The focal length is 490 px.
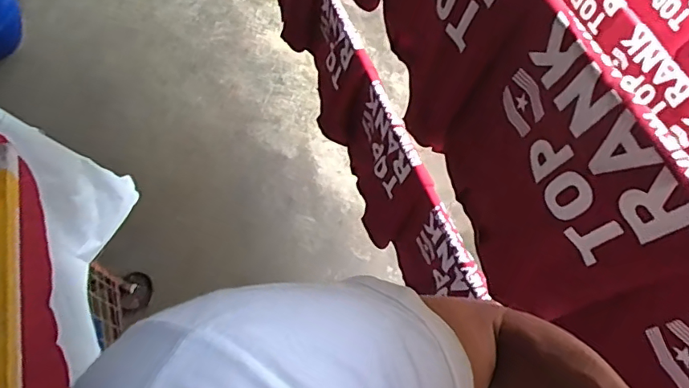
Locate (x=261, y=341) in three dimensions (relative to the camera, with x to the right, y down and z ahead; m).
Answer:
(-0.031, 0.055, 0.189)

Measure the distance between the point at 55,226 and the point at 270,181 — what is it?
87.3cm

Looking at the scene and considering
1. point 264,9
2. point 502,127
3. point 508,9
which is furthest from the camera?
point 264,9

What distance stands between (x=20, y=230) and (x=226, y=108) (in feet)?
4.137

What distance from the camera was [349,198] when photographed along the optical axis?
1.747 meters

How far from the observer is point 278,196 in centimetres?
178.3

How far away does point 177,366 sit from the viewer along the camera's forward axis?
0.575ft

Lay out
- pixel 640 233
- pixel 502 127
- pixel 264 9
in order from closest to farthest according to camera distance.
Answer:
pixel 640 233 < pixel 502 127 < pixel 264 9

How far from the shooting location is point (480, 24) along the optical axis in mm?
610

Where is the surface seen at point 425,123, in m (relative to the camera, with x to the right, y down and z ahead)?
(0.133, -0.117, 0.796)

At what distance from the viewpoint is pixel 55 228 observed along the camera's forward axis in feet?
3.280

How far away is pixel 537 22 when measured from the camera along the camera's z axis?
20.67 inches

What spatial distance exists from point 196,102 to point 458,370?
1.760 meters

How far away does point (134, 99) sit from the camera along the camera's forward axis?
186.9cm

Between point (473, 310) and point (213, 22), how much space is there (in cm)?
198.7

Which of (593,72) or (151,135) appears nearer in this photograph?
(593,72)

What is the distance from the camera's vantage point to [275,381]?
0.600ft

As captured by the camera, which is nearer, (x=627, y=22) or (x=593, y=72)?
(x=593, y=72)

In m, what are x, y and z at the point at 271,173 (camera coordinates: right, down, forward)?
(-0.267, -0.081, 1.807)

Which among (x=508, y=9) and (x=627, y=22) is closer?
(x=508, y=9)

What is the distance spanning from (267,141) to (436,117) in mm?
1150

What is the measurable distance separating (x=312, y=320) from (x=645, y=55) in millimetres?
1466

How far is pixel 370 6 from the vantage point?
0.899m
